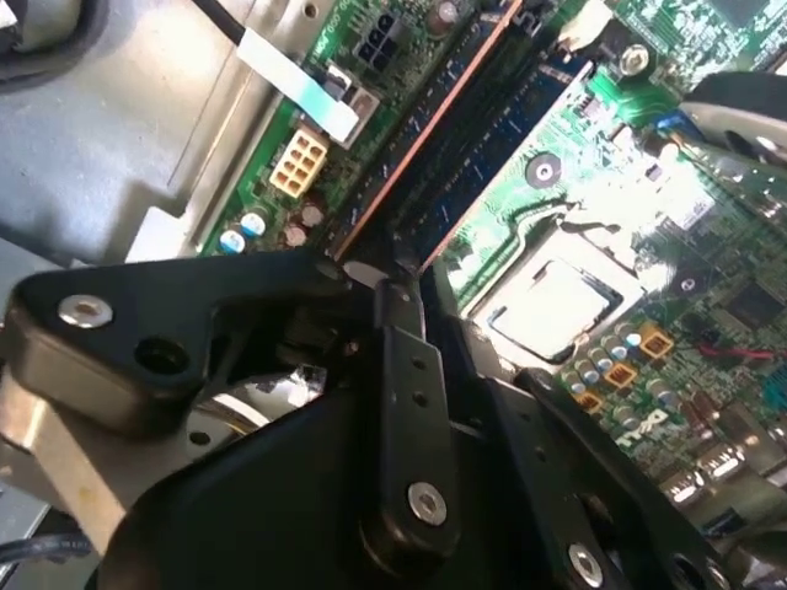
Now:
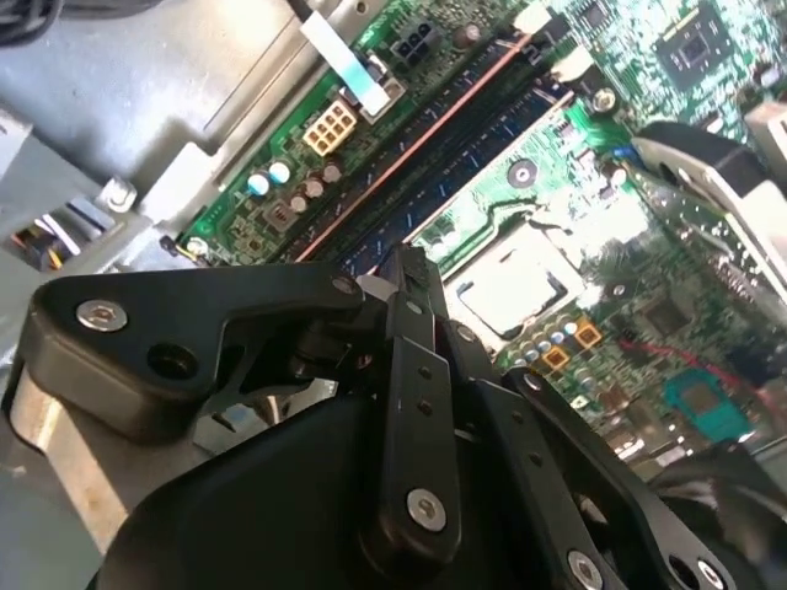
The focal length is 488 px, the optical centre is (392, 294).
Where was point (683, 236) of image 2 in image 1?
[768, 214]
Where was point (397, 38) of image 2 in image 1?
[358, 39]
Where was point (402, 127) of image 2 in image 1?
[385, 144]
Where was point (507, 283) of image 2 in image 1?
[547, 300]
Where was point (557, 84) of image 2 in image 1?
[569, 54]
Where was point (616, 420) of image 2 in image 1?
[708, 434]
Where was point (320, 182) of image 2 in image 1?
[301, 227]
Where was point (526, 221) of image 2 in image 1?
[559, 226]
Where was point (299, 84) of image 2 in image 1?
[258, 116]
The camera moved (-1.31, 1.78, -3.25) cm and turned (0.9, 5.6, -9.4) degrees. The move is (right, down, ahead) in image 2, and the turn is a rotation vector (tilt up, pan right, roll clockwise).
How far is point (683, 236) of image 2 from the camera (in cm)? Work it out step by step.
Match in image 1: (768, 214)
Lens distortion: small
Without the rotation = (768, 214) rotated by (-0.9, -5.6, 9.4) degrees = (703, 281)
Parallax in y = 281 − 236 = 45 px
Pixels from centre = 281 − 294 = -13 px
Depth = (focal length × move down − pixels from centre × move ahead) / parallax = (488 × 1.78 − (-13) × (-3.25)) / 45 = (868.64 − 42.25) / 45 = 826.39 / 45 = 18.4 cm
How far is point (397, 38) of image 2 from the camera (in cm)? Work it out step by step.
Match in image 1: (358, 39)
Lens distortion: small
Without the rotation = (358, 39) rotated by (-0.9, -5.6, 9.4) degrees = (352, 41)
Parallax in x = 352 − 397 = -45 px
Pixels from centre = 352 − 392 = -40 px
Depth = (focal length × move right − pixels from centre × move ahead) / parallax = (488 × (-1.31) − (-40) × (-3.25)) / (-45) = (-639.28 − 130) / (-45) = -769.28 / (-45) = 17.1 cm
